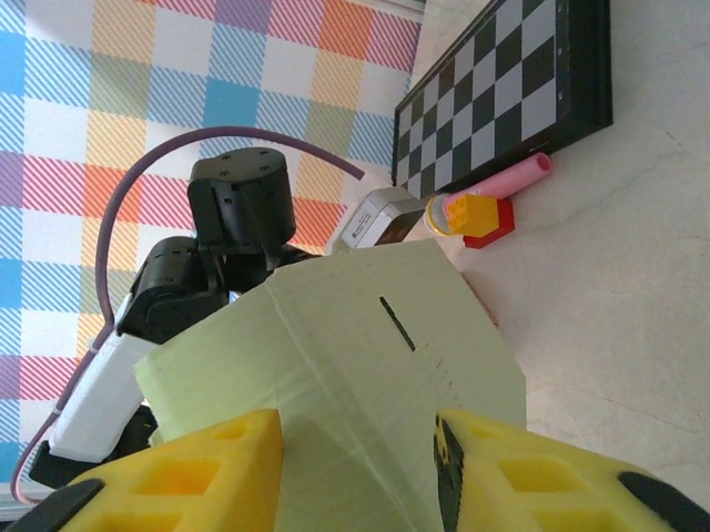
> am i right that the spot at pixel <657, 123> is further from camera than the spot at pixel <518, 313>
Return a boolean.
false
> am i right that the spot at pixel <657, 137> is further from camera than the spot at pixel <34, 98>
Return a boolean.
false
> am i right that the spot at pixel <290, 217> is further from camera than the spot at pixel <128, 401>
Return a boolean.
false
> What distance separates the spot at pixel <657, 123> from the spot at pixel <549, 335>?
18.6 centimeters
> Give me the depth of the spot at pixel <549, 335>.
38.6 centimeters
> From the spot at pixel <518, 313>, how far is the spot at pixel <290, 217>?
25.0 centimeters
